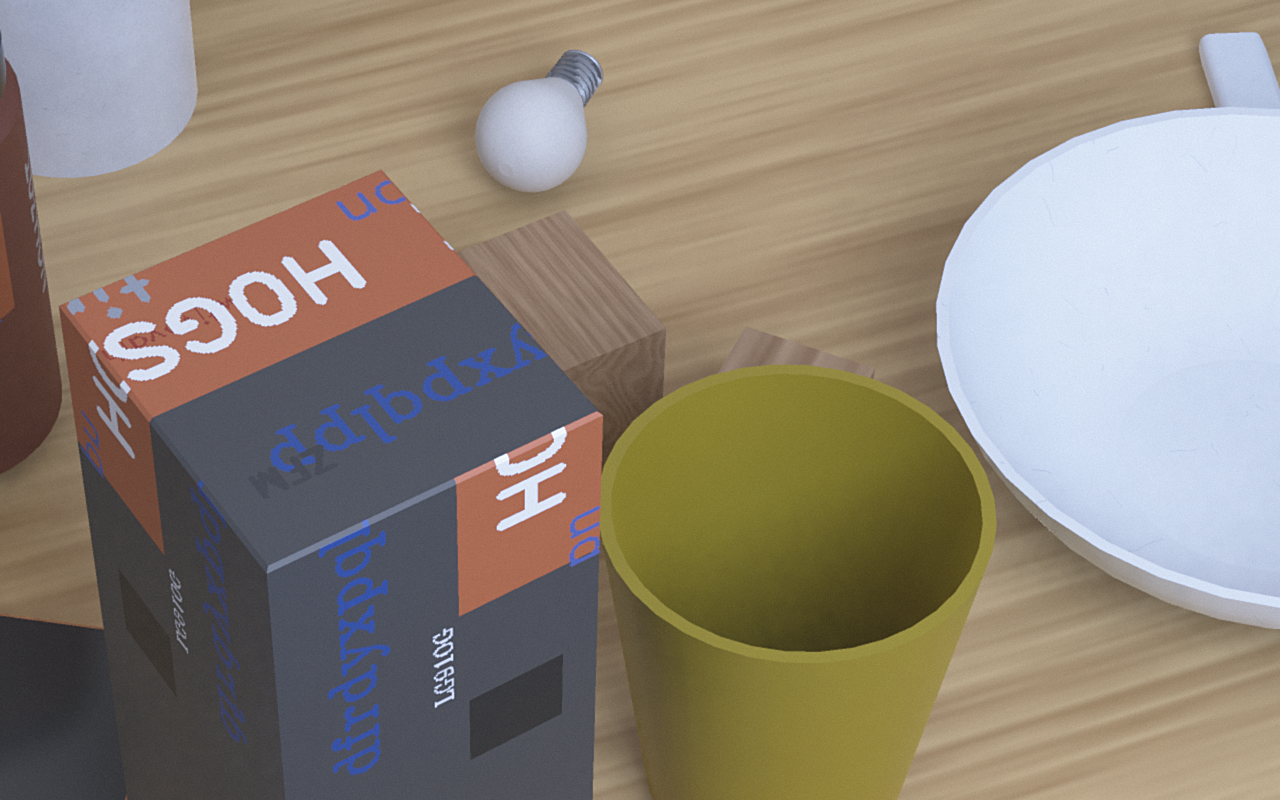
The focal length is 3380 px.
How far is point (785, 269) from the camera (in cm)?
91.5
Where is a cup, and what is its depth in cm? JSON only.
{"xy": [794, 565], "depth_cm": 79.4}
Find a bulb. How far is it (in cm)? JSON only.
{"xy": [539, 125], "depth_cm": 91.2}
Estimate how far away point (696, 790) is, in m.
0.759
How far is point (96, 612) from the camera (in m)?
0.826
